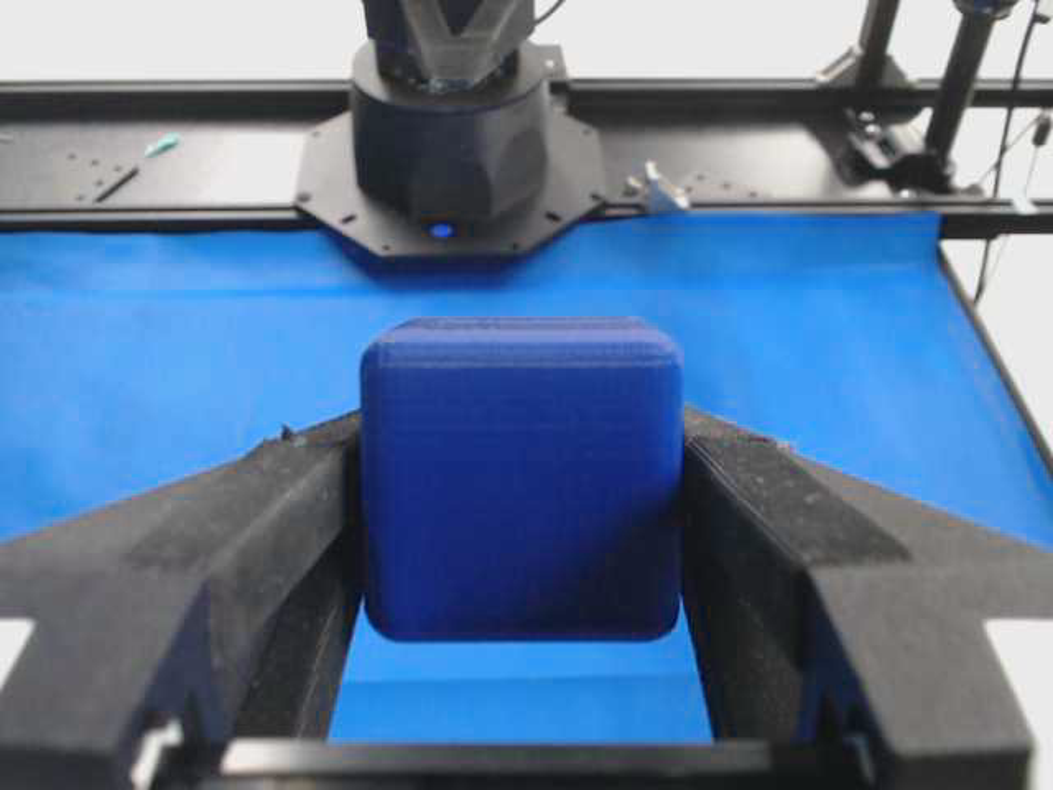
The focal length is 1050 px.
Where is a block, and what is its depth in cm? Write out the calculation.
Location: (522, 478)
Edges: (361, 479), (680, 479)
Size in the image = 680 - 361 = 319 px
True size ≈ 4.6 cm
Depth = focal length * true size / size in the image = 1050 * 4.6 / 319 = 15.1 cm
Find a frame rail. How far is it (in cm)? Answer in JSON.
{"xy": [166, 99], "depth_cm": 76.0}
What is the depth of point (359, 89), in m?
0.60
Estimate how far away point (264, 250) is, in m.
0.63
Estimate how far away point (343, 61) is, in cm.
83.6
